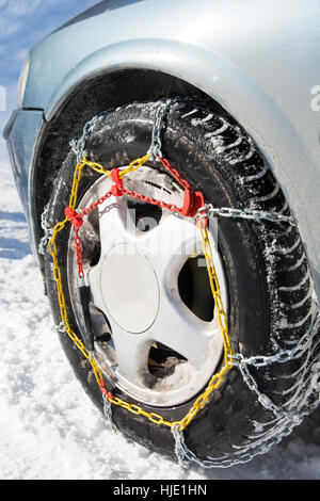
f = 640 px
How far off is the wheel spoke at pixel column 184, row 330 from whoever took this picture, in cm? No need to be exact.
101 cm
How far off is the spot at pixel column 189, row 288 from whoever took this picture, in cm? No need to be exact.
110 cm
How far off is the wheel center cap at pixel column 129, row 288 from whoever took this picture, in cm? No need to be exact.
107 cm
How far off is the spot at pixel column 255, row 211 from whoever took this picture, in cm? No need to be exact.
88 cm
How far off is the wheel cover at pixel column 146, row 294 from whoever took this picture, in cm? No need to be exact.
104 cm
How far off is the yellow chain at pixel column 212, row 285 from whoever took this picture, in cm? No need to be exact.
94 cm
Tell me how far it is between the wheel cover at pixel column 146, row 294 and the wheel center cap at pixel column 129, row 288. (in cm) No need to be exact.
4 cm
